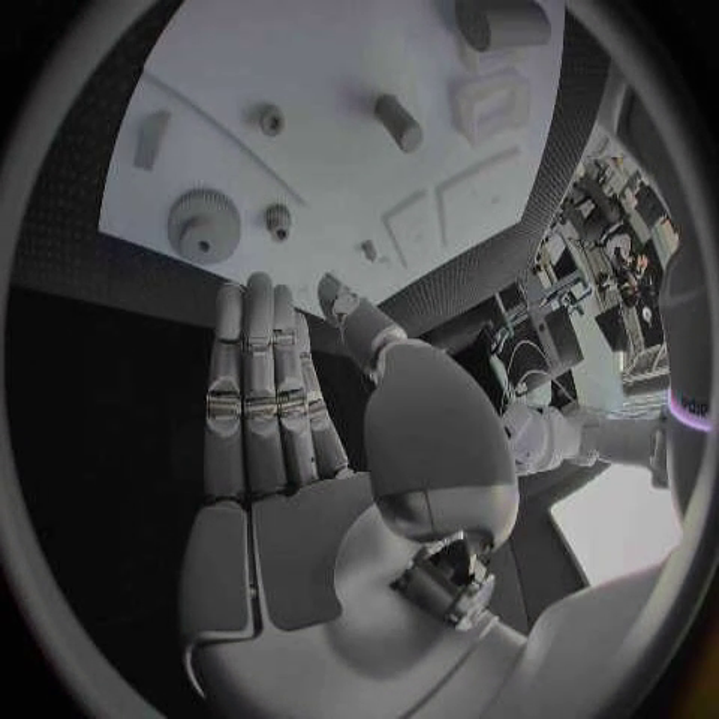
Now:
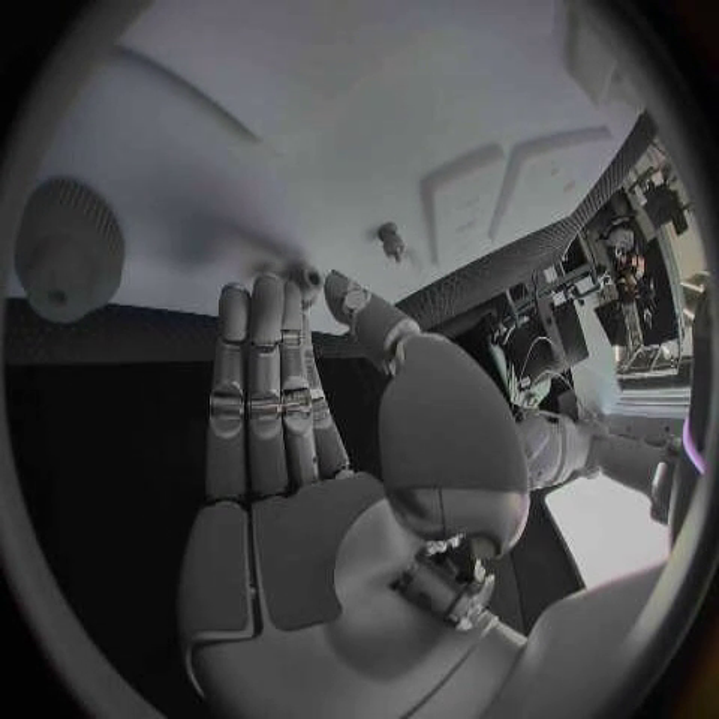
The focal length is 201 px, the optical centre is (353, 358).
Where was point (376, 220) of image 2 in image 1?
[359, 239]
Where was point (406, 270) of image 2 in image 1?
[386, 271]
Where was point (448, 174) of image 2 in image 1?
[396, 211]
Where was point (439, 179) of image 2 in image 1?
[391, 214]
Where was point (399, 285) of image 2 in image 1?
[383, 284]
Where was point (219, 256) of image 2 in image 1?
[276, 256]
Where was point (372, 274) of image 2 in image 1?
[362, 275]
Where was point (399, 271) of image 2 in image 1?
[381, 273]
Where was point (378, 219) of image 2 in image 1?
[360, 238]
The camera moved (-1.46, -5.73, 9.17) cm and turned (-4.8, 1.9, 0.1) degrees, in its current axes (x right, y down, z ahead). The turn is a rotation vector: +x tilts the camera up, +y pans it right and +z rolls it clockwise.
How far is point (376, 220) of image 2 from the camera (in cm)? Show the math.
Same point in image 1: (359, 239)
Lens distortion: too large to triangulate
Depth by eye ≈ 11.6 cm
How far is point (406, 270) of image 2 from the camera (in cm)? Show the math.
Same point in image 1: (386, 271)
Lens distortion: too large to triangulate
Depth by eye ≈ 19.6 cm
